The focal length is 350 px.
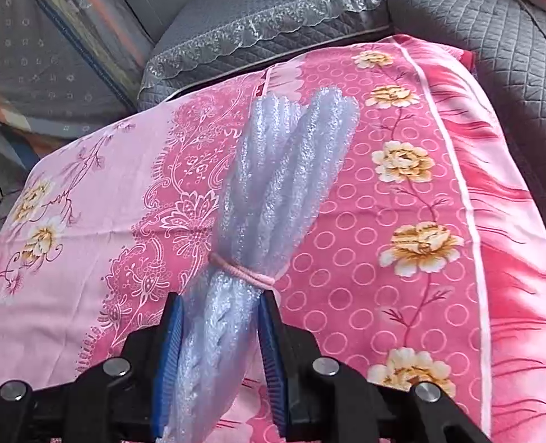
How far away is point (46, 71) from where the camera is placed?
147.2cm

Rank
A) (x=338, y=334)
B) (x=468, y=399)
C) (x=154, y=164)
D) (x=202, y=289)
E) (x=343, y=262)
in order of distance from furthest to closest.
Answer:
(x=154, y=164), (x=343, y=262), (x=338, y=334), (x=468, y=399), (x=202, y=289)

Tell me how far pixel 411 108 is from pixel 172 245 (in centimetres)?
25.6

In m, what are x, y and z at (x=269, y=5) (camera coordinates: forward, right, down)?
(1.049, 0.012, -0.762)

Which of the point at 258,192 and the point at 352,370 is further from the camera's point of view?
the point at 258,192

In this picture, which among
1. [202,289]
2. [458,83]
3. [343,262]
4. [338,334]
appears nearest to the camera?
[202,289]

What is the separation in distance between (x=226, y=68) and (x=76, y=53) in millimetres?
963

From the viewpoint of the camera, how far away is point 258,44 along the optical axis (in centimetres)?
107.5

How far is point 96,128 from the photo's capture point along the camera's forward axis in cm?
179.9

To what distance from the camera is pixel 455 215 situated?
218 millimetres

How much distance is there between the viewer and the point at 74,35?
1.353 meters

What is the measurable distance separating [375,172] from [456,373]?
0.531ft

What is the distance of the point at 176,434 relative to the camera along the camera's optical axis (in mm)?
101

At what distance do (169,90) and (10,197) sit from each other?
1879mm

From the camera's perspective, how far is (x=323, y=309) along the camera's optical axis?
0.212 metres

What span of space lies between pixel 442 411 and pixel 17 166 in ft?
8.745

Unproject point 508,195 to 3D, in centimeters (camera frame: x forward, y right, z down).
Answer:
(23.6, 19.7, -2.0)

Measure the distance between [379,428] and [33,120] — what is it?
7.558 feet

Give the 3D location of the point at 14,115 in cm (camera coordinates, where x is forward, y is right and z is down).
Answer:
(163.9, -160.0, -67.3)

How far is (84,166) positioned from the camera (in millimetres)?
467

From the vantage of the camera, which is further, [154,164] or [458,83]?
[154,164]

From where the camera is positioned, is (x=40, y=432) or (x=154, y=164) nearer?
(x=40, y=432)

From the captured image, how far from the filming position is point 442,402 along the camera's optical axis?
0.066 metres
